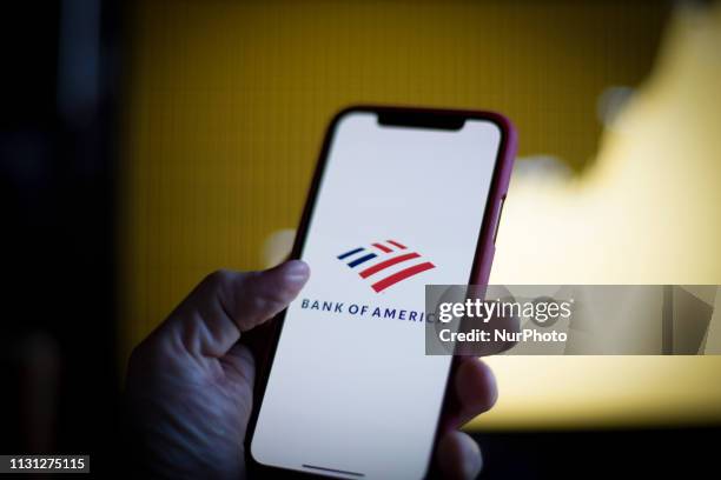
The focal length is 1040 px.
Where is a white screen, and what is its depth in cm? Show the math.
Position in the image: (368, 352)
Endpoints: (325, 472), (424, 130)
Span in pixels = √((424 − 325)² + (472 − 130)²) = 356 px
Physical span ≈ 12.8 cm
Depth = focal length × physical span / span in pixels = 1040 × 12.8 / 356 = 37.4 cm
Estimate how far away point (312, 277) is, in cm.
37.9
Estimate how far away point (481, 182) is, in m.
0.375
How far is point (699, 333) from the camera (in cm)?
38.4
